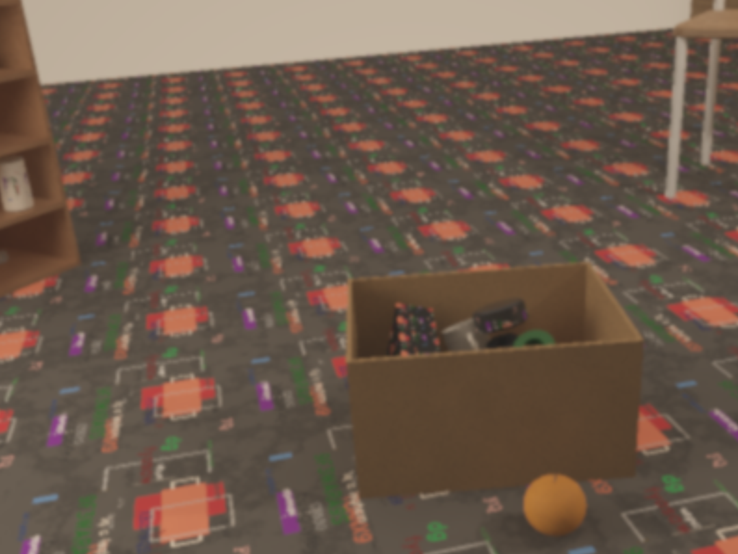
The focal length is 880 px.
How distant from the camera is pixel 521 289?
1.44m

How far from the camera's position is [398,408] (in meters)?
1.19

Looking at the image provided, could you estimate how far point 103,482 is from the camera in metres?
1.33

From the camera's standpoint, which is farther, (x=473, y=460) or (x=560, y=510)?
(x=473, y=460)

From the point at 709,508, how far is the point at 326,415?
2.047 feet

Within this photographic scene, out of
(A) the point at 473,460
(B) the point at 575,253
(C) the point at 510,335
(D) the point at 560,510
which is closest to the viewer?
(D) the point at 560,510

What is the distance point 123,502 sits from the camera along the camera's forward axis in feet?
4.20

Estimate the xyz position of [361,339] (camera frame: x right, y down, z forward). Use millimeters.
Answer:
(-12, 105, 1473)

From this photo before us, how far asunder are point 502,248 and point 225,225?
80.3 cm

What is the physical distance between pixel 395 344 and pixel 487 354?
0.22 metres

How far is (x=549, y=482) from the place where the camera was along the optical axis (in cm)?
111.7

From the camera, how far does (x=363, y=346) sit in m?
1.48

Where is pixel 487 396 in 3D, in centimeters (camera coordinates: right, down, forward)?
(16.3, 16.4, 118.3)

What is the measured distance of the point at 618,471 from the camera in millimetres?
1231

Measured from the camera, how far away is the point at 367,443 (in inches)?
47.53

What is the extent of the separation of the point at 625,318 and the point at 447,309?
329 millimetres
